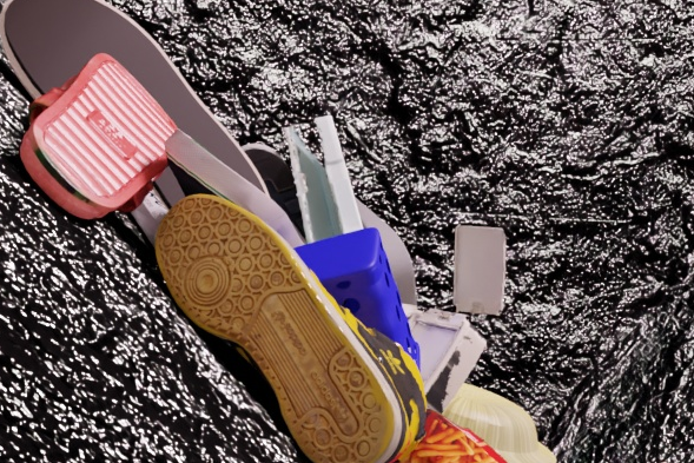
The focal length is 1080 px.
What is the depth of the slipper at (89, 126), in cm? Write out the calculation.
Edges: (36, 98), (141, 202)
Actual span parallel to the image plane ≈ 10.8 cm
Apparent span = √((141 − 36)² + (202 − 98)²) = 148 px
Depth = focal length × actual span / apparent span = 1080 × 10.8 / 148 = 78.8 cm
